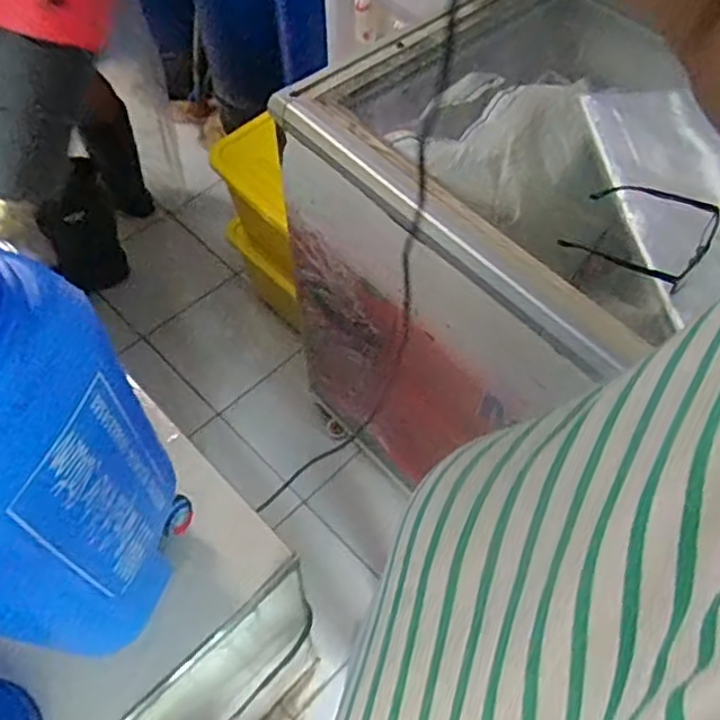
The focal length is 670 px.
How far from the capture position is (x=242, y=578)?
0.663 m

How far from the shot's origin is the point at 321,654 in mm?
1412

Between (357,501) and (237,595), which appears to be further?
(357,501)

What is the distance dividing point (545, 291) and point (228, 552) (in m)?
0.442

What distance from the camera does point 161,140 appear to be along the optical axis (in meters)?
2.082

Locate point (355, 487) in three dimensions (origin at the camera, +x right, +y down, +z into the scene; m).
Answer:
(-0.010, 0.303, 1.606)

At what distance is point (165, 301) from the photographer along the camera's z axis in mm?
2121

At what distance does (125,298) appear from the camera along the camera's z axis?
6.748 ft

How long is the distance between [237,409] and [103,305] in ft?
1.820

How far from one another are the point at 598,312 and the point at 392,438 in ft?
2.328

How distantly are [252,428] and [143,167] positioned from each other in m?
0.914

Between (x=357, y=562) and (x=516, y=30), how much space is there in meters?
1.136

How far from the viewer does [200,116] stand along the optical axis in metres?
2.350

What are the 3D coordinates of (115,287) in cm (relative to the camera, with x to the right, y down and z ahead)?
(-73.3, -21.7, 203.9)

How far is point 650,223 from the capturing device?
31.27 inches

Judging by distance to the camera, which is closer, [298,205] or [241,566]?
[241,566]

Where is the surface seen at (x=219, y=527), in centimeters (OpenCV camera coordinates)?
(-14.1, 16.9, 68.3)

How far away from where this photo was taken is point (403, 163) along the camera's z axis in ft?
2.904

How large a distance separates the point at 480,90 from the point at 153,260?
134.9cm

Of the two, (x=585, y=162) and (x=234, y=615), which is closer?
(x=234, y=615)

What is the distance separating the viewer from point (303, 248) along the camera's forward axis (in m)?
1.171

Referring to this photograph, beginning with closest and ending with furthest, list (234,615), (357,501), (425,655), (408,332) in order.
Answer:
(425,655)
(234,615)
(408,332)
(357,501)

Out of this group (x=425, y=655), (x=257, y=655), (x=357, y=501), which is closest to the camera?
(x=425, y=655)
